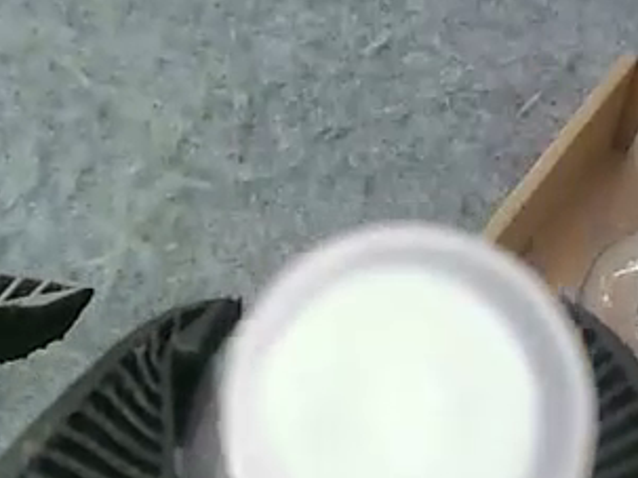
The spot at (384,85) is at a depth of 43.8 cm.
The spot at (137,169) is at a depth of 42.2 cm.
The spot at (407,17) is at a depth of 45.8 cm.
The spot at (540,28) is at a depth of 45.3 cm.
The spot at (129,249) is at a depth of 40.6 cm.
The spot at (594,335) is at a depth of 11.4 cm.
